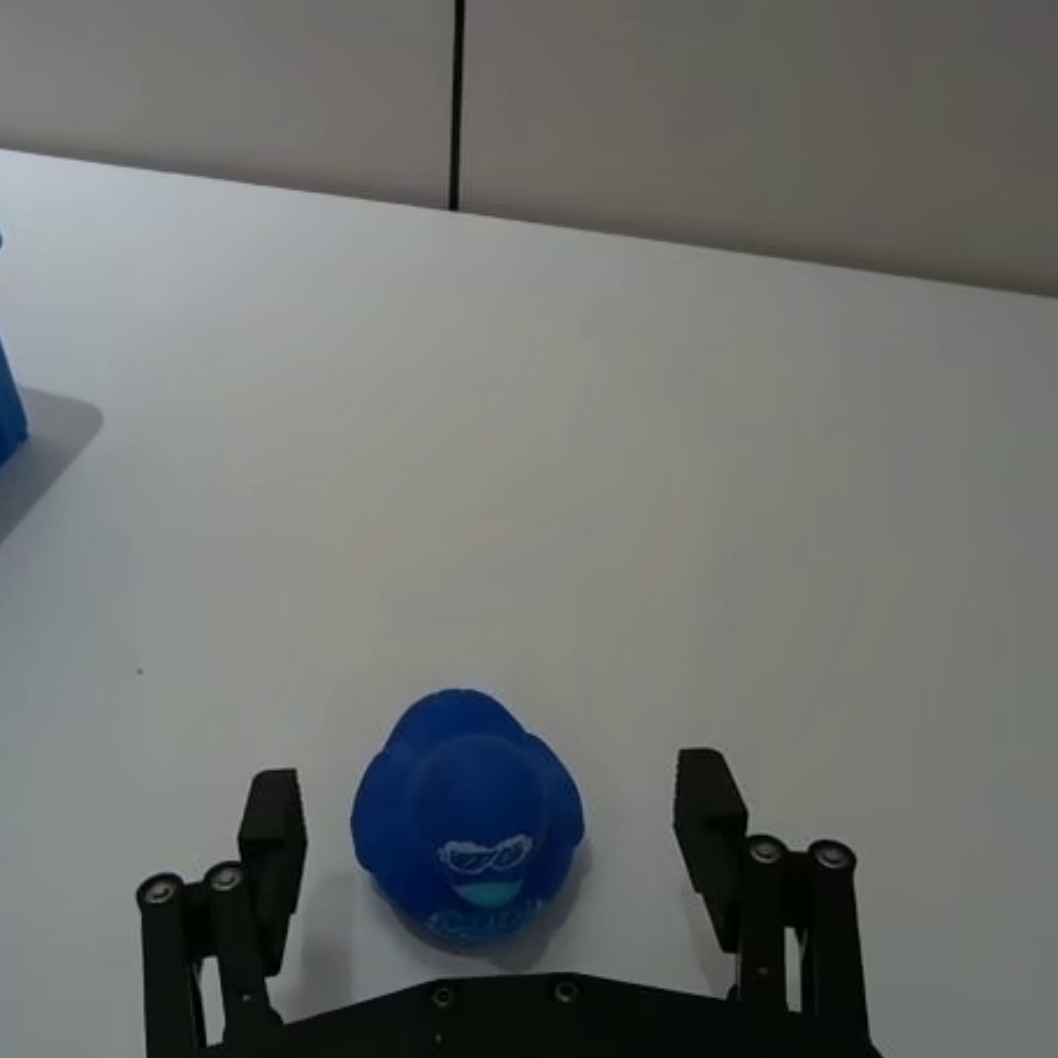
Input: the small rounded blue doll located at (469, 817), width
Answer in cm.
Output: 4.4 cm
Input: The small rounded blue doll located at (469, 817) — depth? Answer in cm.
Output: 15.8 cm
